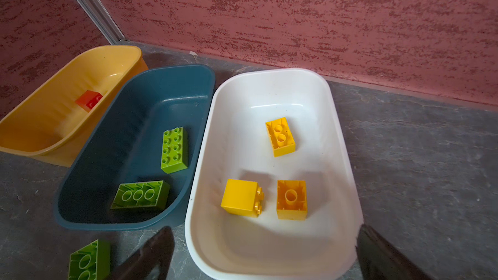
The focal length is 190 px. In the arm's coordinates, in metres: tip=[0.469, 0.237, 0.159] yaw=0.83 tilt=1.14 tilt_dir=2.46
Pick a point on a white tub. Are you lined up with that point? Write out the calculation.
White tub: pixel (264, 249)
Where the gripper would land if it went straight down: (279, 264)
Offset right in the picture ≈ -0.016 m
Offset up in the picture ≈ 0.014 m
Picture right, in the arm's axes = (cos(yaw), sin(yaw)) = (cos(0.83), sin(0.83)) = (0.675, 0.738)
Picture up, in the arm's axes = (-sin(yaw), cos(yaw)) = (-0.738, 0.675)
Move = offset right × picture right + offset up × picture up = -0.016 × (0.675, 0.738) + 0.014 × (-0.738, 0.675) = (-0.021, -0.002) m
Target = tip + move = (0.469, 0.237) + (-0.021, -0.002) = (0.448, 0.235) m
Length of the move = √((-0.021)² + (-0.002)²) = 0.021 m
Lined up (within 0.02 m)? 0.021 ≥ 0.02, so no
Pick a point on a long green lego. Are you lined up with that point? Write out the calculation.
Long green lego: pixel (174, 160)
Where the gripper would land if it went straight down: (279, 264)
Offset right in the picture ≈ -0.141 m
Offset up in the picture ≈ 0.118 m
Picture right, in the arm's axes = (cos(yaw), sin(yaw)) = (cos(0.83), sin(0.83)) = (0.675, 0.738)
Picture up, in the arm's axes = (-sin(yaw), cos(yaw)) = (-0.738, 0.675)
Move = offset right × picture right + offset up × picture up = -0.141 × (0.675, 0.738) + 0.118 × (-0.738, 0.675) = (-0.182, -0.024) m
Target = tip + move = (0.469, 0.237) + (-0.182, -0.024) = (0.287, 0.213) m
Length of the move = √((-0.182)² + (-0.024)²) = 0.184 m
Lined up (within 0.02 m)? 0.184 ≥ 0.02, so no
